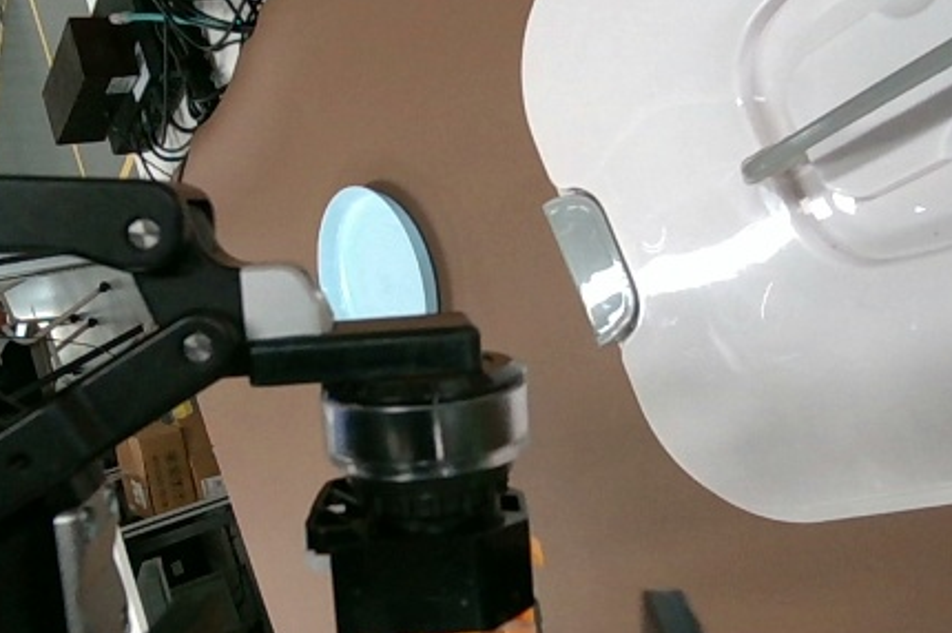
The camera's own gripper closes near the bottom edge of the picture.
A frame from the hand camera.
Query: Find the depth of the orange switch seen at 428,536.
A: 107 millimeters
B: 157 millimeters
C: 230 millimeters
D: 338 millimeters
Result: B
